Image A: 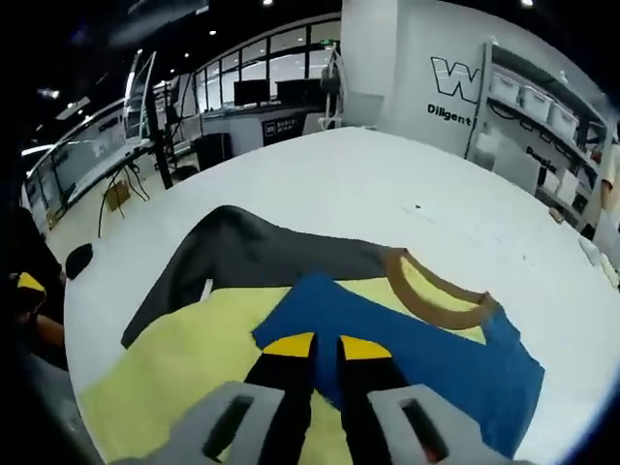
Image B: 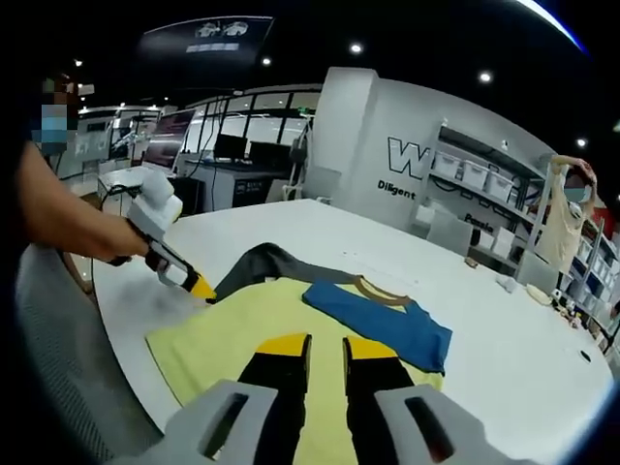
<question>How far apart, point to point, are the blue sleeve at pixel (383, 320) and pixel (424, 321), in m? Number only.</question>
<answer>0.100</answer>
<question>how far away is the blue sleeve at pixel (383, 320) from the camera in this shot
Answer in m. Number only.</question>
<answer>0.341</answer>
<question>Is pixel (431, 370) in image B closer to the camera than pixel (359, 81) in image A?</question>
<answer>Yes.</answer>
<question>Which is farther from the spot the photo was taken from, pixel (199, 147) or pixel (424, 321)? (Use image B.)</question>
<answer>pixel (199, 147)</answer>
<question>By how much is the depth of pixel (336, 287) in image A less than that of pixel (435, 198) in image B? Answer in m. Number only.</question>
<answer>2.133</answer>
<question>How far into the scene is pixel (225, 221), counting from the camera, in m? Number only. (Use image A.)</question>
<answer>0.243</answer>
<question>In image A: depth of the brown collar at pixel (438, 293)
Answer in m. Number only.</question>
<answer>0.182</answer>
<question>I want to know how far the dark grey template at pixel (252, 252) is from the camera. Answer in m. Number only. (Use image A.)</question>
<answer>0.219</answer>
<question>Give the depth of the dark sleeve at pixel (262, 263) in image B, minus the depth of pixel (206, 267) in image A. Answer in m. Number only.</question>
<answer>0.219</answer>
